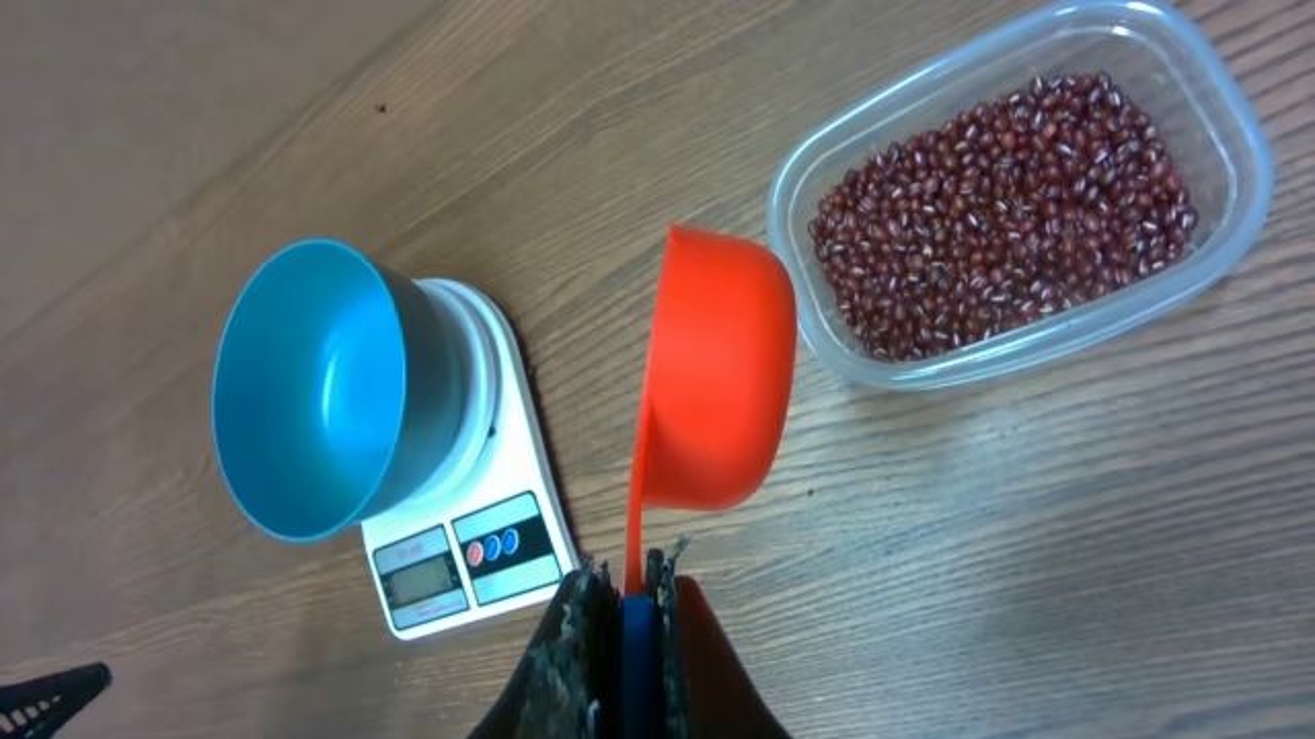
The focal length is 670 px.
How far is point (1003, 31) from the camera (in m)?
0.246
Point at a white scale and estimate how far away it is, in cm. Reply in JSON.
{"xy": [473, 555], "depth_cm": 40.5}
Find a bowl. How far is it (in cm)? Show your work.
Pixel: (1135, 40)
Endpoints: (947, 54), (1086, 345)
Span in pixels = sqrt((1086 - 947)**2 + (345 - 54)**2) = 322 px
Actual span ~ 12.1 cm
Distance = focal length * actual span / span in pixels = 670 * 12.1 / 322 = 25.2 cm
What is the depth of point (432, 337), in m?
0.360
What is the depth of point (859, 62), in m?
0.345
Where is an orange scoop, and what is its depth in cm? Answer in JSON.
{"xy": [714, 399], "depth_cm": 11.0}
